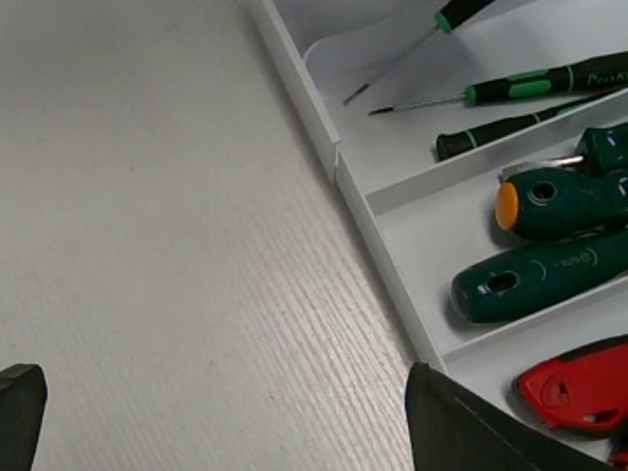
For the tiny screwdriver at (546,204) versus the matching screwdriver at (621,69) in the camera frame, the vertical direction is down.
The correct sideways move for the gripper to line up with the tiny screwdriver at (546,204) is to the right.
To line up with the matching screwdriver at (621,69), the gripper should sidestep right.
